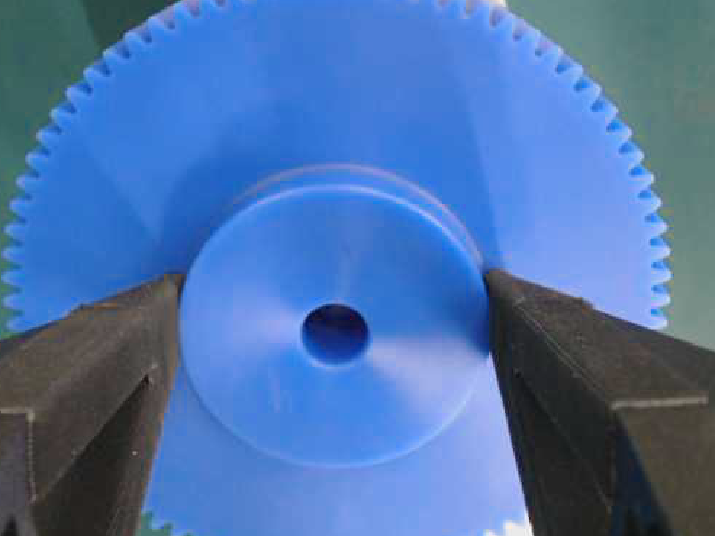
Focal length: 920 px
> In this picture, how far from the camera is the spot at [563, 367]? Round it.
Approximately 11 centimeters
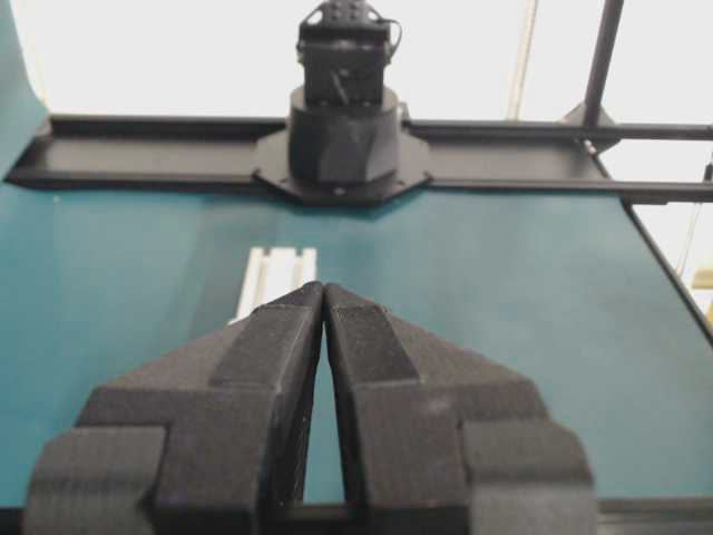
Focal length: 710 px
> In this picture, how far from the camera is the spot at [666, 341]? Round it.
Approximately 57 centimeters
